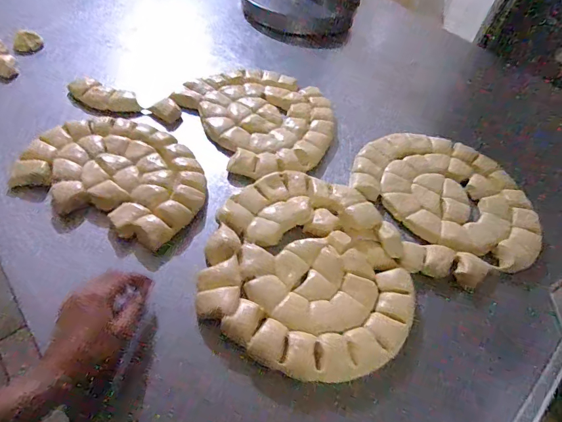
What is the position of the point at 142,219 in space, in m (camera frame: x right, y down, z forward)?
(-0.186, 0.011, 0.504)

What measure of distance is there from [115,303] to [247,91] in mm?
492

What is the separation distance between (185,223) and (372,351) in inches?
11.62

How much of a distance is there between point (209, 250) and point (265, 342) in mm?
148

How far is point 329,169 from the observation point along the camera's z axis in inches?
25.19

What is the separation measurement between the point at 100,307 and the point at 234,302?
147 millimetres

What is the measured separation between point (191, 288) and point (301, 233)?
172 mm

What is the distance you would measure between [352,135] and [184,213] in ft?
1.179

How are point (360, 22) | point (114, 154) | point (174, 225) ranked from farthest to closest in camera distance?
point (360, 22)
point (114, 154)
point (174, 225)

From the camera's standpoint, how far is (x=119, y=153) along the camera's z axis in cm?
57.9

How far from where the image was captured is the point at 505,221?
59.5cm

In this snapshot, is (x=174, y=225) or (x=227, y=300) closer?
(x=227, y=300)

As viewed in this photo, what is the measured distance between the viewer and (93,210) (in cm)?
51.5

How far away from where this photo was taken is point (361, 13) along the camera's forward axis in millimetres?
1094

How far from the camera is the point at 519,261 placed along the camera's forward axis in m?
0.539

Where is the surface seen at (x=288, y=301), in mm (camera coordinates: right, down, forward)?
(9, 112, 462)

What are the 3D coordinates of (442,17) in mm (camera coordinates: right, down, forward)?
(1000, -1199, 2317)

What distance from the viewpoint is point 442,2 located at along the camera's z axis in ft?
7.411

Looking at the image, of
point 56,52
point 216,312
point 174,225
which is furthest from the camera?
point 56,52

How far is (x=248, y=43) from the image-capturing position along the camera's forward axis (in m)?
0.893

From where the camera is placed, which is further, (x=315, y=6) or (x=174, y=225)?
(x=315, y=6)

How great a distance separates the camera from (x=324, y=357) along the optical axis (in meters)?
0.421

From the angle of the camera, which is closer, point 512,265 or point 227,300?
point 227,300
